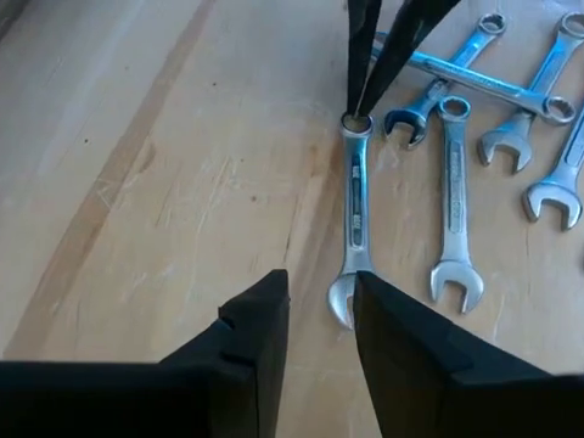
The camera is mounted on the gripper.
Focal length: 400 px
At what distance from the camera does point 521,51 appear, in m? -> Approximately 0.232 m.
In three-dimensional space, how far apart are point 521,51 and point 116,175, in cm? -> Approximately 23.5 cm.
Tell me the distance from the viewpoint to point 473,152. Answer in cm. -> Approximately 20.2 cm.
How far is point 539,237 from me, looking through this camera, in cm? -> Approximately 18.4 cm.
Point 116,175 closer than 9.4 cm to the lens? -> No.
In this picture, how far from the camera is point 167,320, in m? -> Approximately 0.163 m.
